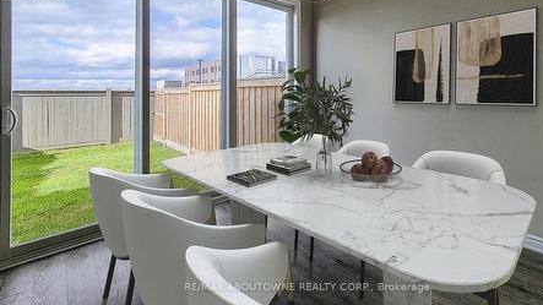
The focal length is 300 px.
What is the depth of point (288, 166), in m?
1.67
